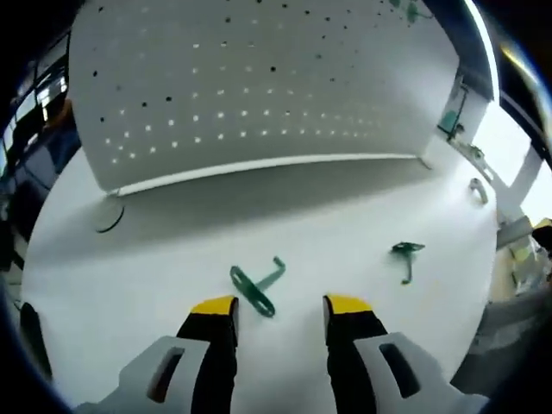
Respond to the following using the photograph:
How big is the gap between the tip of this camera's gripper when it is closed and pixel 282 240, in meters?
0.048

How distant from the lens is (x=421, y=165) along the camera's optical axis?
0.375m

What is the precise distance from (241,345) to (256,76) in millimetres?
232

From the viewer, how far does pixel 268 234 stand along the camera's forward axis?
0.552ft

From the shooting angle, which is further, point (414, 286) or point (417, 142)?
point (417, 142)

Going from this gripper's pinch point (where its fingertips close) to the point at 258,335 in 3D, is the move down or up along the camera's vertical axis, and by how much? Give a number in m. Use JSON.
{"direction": "down", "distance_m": 0.036}

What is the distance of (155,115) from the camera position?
132 millimetres

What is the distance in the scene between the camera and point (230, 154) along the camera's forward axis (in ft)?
0.679

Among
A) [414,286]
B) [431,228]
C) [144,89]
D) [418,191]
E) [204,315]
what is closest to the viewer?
[204,315]

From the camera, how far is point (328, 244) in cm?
16.8

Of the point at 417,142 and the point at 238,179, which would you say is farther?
the point at 417,142

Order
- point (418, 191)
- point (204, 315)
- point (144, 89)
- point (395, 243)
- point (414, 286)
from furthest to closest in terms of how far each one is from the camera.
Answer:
point (418, 191) > point (395, 243) > point (414, 286) > point (144, 89) > point (204, 315)

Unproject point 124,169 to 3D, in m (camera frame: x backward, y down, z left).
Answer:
(-0.151, -0.048, 0.176)

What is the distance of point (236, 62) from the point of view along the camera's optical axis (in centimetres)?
12.8

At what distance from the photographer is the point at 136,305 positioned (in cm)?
9.9

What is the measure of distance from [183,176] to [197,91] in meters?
0.103

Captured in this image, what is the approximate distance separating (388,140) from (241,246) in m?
0.337

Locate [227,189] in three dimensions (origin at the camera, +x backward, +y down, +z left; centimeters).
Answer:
(-20.0, -2.4, 5.8)

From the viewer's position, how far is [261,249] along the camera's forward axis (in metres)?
0.156

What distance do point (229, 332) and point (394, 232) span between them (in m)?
0.206

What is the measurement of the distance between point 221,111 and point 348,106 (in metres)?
0.170

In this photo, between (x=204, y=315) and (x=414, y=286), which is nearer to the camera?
(x=204, y=315)

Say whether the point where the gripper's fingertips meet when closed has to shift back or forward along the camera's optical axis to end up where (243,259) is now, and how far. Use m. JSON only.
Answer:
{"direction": "forward", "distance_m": 0.023}

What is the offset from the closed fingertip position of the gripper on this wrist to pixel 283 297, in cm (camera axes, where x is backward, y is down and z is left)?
(-0.5, 1.6, -0.6)

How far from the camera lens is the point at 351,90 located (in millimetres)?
194

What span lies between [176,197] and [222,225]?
0.230ft

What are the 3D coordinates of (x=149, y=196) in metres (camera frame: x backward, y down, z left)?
(-0.176, -0.017, 0.151)
